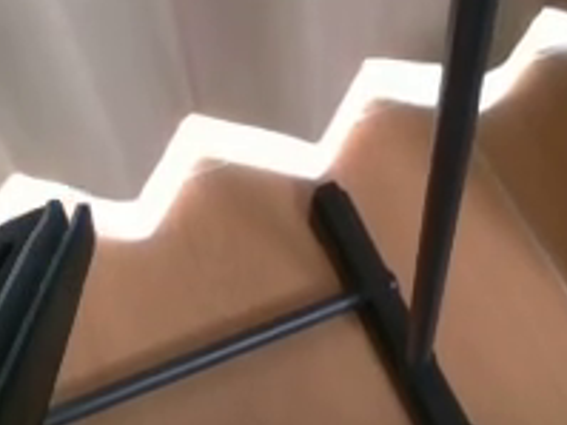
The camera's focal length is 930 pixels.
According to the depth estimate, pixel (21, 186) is 90.2cm from the camera.
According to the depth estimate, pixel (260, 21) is 79.2cm from the camera.
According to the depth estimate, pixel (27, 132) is 83.3cm from the camera.
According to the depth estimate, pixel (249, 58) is 83.7cm from the camera.
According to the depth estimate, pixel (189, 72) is 88.4cm from the camera.
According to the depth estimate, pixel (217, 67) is 86.6cm from the camera.
